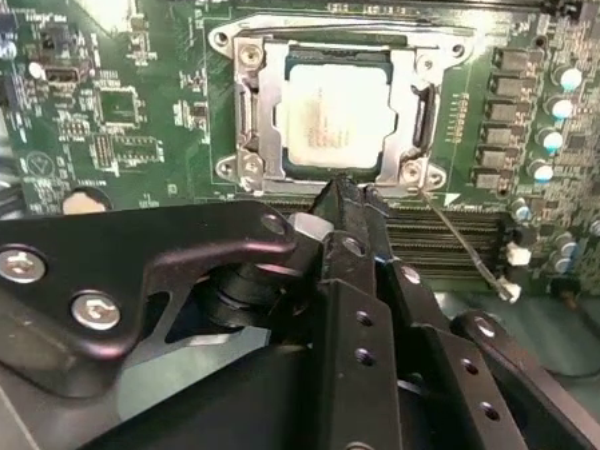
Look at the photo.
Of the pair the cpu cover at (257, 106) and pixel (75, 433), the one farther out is the cpu cover at (257, 106).
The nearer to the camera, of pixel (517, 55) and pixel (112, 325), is pixel (112, 325).
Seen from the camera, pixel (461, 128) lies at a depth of 0.23 meters.
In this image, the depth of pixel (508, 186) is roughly 0.24 meters.
